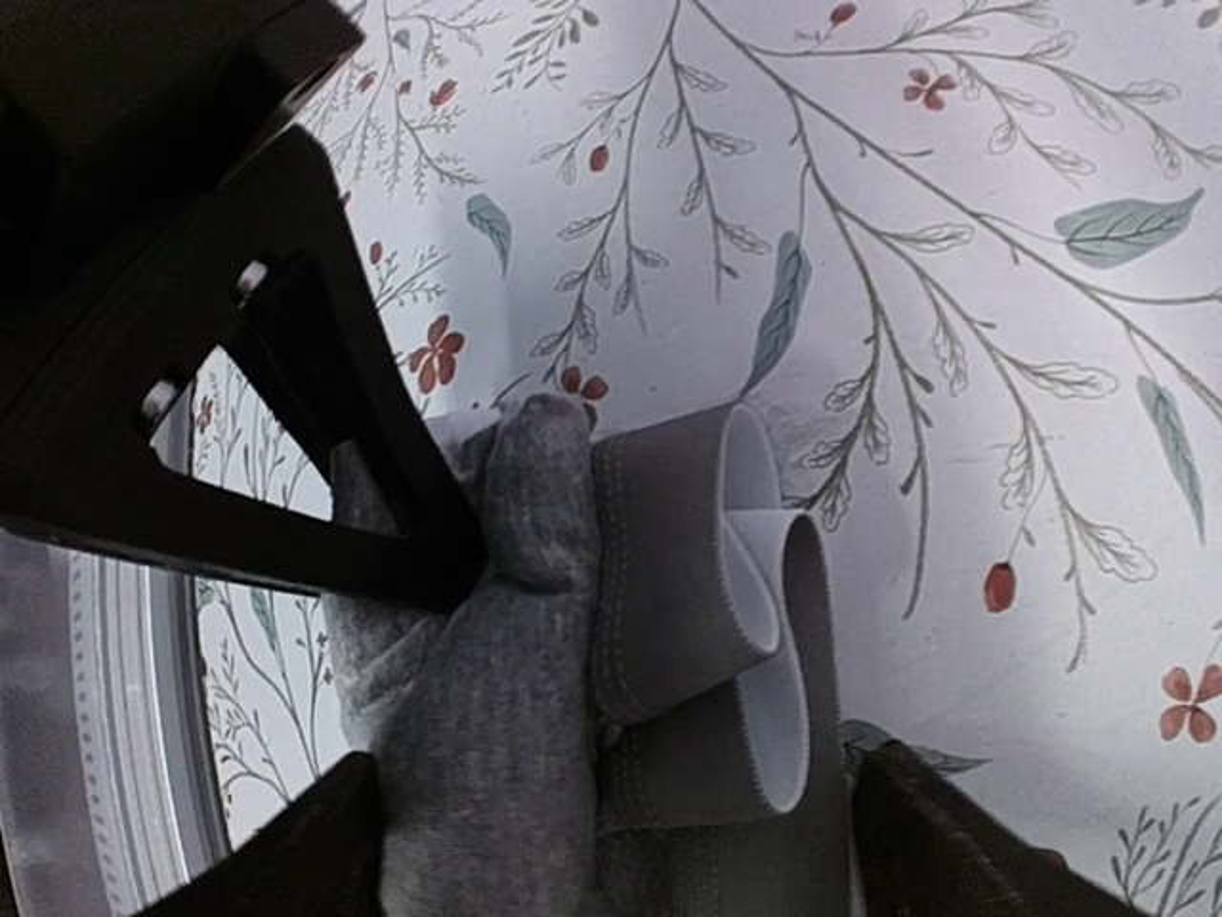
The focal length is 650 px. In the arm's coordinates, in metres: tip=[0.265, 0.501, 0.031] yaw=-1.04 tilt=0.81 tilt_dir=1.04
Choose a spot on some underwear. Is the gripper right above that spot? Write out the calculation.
Underwear: at (487, 736)
Where the gripper would land: (622, 786)
Offset right in the image ≈ -0.011 m
Offset up in the image ≈ 0.011 m
Image right, in the arm's axes = (cos(yaw), sin(yaw)) = (cos(-1.04), sin(-1.04)) = (0.506, -0.862)
Image up, in the arm's axes = (-sin(yaw), cos(yaw)) = (0.862, 0.506)
Move = offset right × image right + offset up × image up = -0.011 × (0.506, -0.862) + 0.011 × (0.862, 0.506) = (0.004, 0.015) m
New position = tip + move = (0.265, 0.501) + (0.004, 0.015) = (0.269, 0.516) m
Distance to move = √(0.004² + 0.015²) = 0.016 m
Lined up (within 0.02 m)? 0.016 < 0.02, so yes
